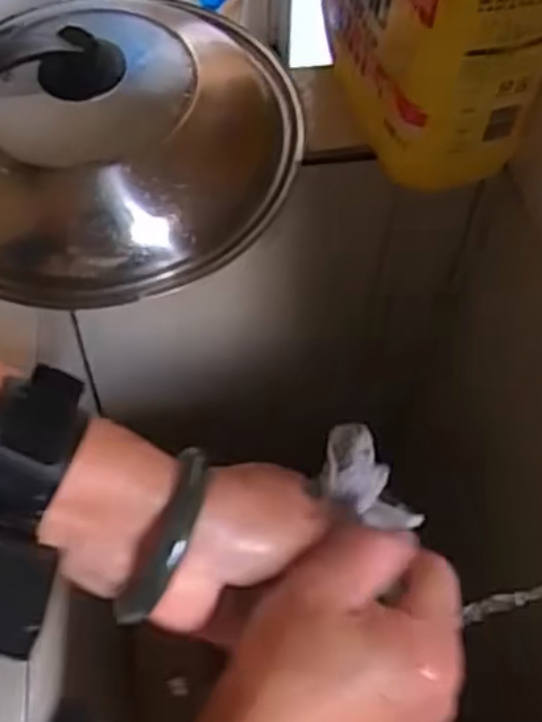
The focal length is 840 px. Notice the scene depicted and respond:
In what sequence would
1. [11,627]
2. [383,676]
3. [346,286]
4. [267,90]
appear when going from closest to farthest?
[11,627], [383,676], [267,90], [346,286]

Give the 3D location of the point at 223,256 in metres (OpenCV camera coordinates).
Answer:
(-0.032, -0.072, 0.566)

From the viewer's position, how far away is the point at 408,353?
74.5 cm

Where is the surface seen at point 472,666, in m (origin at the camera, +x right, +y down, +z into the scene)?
(0.130, 0.194, 0.593)

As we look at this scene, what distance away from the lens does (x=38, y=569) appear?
0.293m

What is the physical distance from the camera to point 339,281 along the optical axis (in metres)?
0.739

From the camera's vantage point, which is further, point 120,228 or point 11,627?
point 120,228

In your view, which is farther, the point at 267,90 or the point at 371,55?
the point at 267,90

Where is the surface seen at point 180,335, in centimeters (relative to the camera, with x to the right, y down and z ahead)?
(-8.4, -2.5, 77.6)

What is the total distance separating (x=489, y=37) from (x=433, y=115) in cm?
6.7

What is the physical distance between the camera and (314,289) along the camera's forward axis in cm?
74.8

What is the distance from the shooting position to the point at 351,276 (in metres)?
0.737

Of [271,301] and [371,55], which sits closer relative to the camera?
[371,55]

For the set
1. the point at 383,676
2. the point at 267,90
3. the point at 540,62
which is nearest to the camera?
the point at 383,676

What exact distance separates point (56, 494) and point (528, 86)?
1.217 ft

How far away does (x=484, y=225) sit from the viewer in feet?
2.237

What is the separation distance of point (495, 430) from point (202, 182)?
32.2cm

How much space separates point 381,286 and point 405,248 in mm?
41

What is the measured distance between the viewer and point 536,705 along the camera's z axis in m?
0.568

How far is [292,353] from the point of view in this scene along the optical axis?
769mm

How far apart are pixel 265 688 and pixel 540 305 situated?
467mm

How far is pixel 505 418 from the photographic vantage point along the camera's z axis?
0.727m

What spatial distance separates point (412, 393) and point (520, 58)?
13.38 inches
